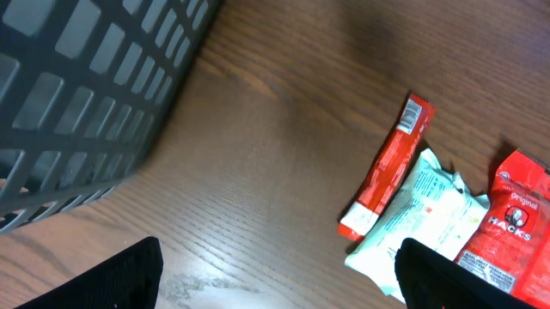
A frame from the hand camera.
Q1. Would a move to the left bring the gripper in line with the red snack packet at (x=384, y=176)? Yes or no?
A1. no

Q2. Determine the axial distance between the fingertips and the red snack packet at (x=384, y=176).
A2. roughly 16 cm

